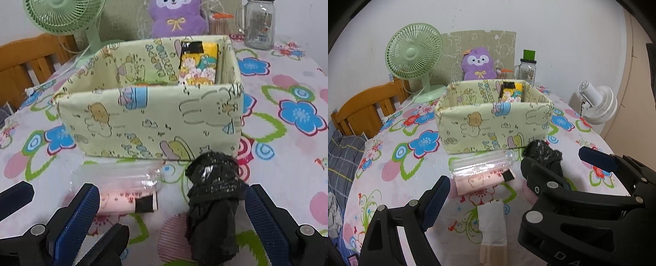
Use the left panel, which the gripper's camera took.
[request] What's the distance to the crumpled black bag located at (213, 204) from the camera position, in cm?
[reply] Roughly 16.2 cm.
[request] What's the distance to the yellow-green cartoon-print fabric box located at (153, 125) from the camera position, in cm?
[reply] Roughly 20.2 cm.
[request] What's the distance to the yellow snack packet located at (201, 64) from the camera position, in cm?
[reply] Roughly 26.6 cm.
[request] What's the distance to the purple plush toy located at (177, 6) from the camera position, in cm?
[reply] Roughly 44.6 cm.
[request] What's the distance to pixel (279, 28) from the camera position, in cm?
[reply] Roughly 51.6 cm.
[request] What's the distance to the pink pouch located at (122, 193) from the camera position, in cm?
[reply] Roughly 20.8 cm.
